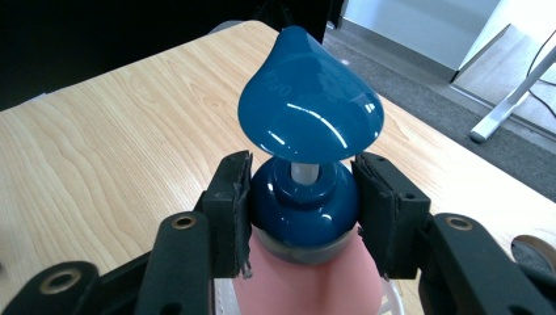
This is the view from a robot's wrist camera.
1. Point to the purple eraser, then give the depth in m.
I can't spot any purple eraser.
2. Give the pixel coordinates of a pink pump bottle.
(308,276)
